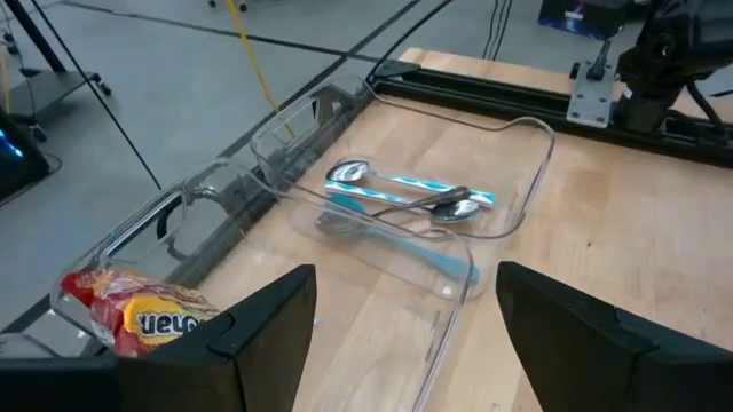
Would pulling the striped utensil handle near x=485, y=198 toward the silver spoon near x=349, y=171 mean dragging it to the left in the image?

yes

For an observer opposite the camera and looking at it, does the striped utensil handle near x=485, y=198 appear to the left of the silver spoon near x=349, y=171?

yes

